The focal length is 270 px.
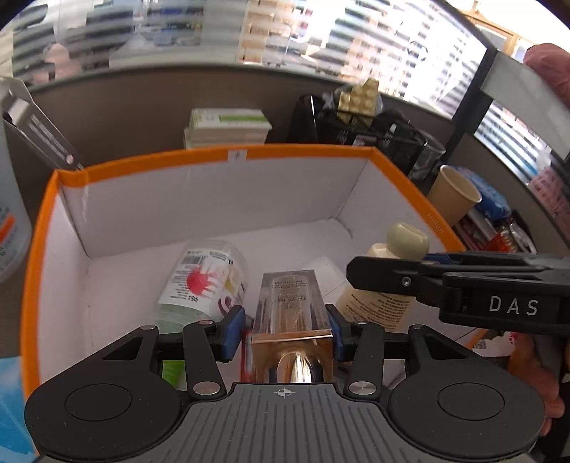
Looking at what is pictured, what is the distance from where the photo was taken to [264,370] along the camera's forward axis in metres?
0.101

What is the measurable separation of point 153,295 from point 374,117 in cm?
36.8

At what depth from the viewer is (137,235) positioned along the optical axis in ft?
0.681

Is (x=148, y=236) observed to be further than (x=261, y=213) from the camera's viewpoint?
No

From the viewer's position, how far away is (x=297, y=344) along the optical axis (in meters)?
0.103

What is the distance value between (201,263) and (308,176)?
0.128 m

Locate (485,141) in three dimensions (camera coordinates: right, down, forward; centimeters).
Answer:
(43.6, -22.7, 42.6)

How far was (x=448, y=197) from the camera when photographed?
0.305 m

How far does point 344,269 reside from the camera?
27.4 centimetres

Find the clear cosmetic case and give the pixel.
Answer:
(290,306)

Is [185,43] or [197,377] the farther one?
[185,43]

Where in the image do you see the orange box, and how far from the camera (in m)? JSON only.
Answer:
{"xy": [221, 156], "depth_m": 0.186}

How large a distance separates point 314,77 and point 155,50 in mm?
211

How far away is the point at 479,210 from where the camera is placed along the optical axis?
0.382m

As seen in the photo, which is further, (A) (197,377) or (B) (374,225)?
(B) (374,225)

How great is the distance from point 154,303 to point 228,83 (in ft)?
0.868

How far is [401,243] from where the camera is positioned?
14.2cm

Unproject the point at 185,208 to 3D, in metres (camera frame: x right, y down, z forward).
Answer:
(-0.083, -0.031, 0.208)

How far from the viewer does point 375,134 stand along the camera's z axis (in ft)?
0.953
